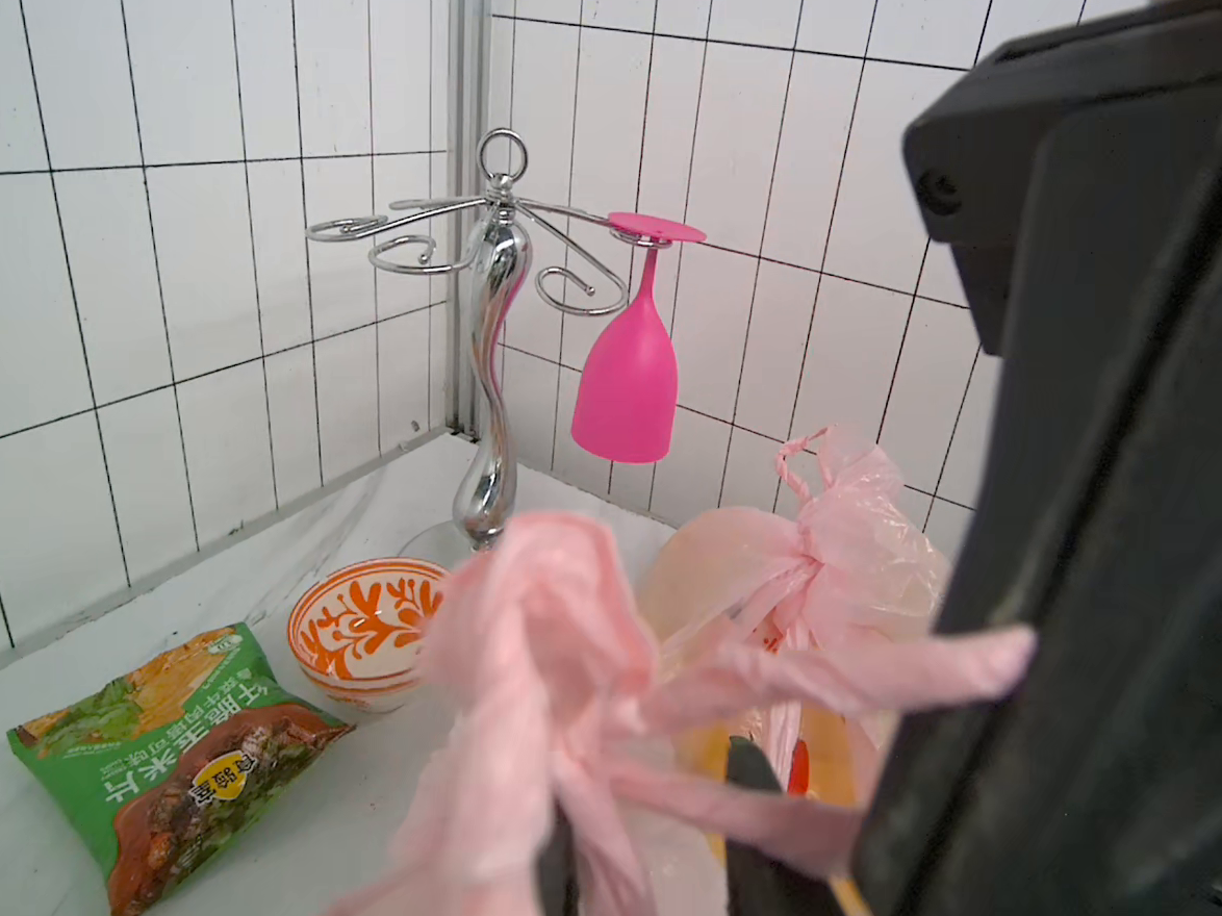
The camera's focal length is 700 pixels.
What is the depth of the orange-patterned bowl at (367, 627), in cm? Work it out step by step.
Actual size ~ 10.2 cm
Edges: (339, 701), (378, 559)
Size in pixels = sqrt((378 - 339)**2 + (701 - 559)**2) = 147 px
Distance = focal length * actual size / size in pixels = 700 * 10.2 / 147 = 48.6 cm
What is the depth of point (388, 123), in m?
0.674
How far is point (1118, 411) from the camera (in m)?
0.063
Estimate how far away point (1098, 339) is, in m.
0.067
